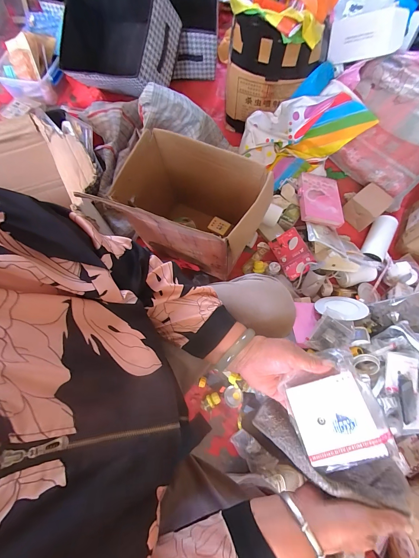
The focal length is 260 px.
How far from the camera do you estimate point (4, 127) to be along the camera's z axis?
0.586 metres

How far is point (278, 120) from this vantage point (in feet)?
3.244

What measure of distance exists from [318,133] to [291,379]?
991 mm

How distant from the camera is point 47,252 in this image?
8.35 inches

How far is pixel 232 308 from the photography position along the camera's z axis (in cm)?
40.4

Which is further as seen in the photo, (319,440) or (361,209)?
(361,209)

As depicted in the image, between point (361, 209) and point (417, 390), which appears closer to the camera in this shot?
point (417, 390)

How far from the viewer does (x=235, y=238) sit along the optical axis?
0.601m

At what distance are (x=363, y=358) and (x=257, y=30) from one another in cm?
96.7

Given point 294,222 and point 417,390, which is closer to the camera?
point 417,390

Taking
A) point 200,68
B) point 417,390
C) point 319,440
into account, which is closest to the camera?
point 319,440

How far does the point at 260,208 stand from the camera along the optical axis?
0.625m

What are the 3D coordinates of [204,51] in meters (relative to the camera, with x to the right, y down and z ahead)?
(-0.020, -1.021, 1.162)

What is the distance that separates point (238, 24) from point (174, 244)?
717mm

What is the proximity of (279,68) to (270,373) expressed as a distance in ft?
3.175

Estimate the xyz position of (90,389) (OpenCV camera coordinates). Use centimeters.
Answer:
(-21.3, 19.8, 46.3)

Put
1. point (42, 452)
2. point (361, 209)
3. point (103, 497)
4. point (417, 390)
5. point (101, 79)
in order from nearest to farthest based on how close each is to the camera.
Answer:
point (42, 452), point (103, 497), point (417, 390), point (361, 209), point (101, 79)

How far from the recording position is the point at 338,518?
29.1cm

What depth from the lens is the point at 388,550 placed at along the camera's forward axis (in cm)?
65.5

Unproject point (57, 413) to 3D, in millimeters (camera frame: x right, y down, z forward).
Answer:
(-111, 98, 189)

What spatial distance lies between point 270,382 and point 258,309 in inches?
4.17

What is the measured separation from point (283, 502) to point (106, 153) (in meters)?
1.041

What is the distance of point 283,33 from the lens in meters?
0.724
